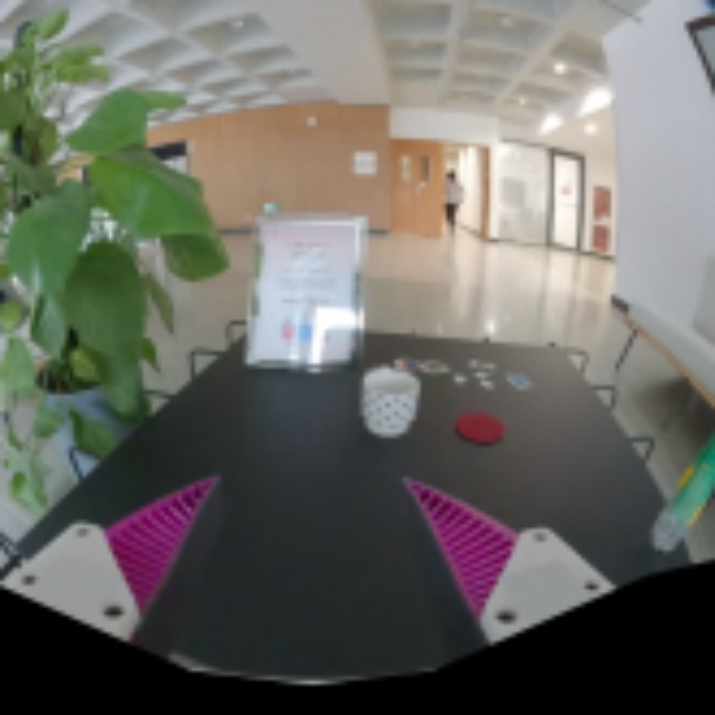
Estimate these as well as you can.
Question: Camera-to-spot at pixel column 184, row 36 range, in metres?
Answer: 2.81

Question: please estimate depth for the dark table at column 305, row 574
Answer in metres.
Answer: 0.35

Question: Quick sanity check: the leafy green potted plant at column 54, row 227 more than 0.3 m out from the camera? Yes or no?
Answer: Yes.

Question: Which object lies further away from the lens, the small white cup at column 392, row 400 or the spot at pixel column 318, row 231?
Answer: spot at pixel column 318, row 231

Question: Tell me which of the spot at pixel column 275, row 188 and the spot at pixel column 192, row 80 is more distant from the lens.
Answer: spot at pixel column 275, row 188

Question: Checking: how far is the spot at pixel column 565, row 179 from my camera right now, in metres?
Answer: 6.68

